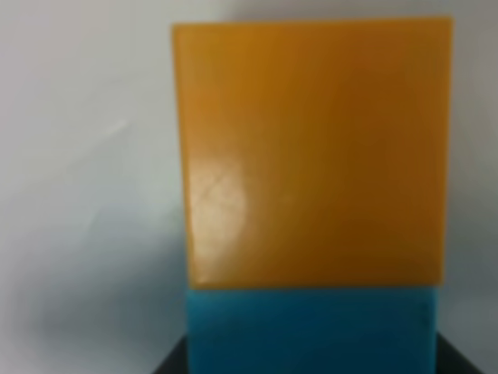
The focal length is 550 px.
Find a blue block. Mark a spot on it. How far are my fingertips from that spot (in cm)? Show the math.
Where the fingertips would meet: pixel (295, 355), depth ≈ 12.0 cm
Blue block: pixel (293, 361), depth ≈ 9.3 cm
Forward = object depth − fingertip depth = 9.3 − 12.0 = -2.7 cm
Right of the fingertips ≈ -0.1 cm
Down from the fingertips ≈ -0.6 cm
Distance = √(forward² + right² + down²) = √((-2.7)² + (-0.1)² + (-0.6)²) = 2.8 cm
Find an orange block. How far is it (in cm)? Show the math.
Location: (313, 122)
Edges: (182, 156), (447, 151)
Apparent size = √((447 − 182)² + (156 − 151)²) = 265 px
Real size ≈ 4.2 cm
Depth = focal length × real size ÷ apparent size = 550 × 4.2 ÷ 265 = 8.7 cm
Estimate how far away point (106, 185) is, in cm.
12.6
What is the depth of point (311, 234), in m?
0.09
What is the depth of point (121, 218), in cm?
12.7
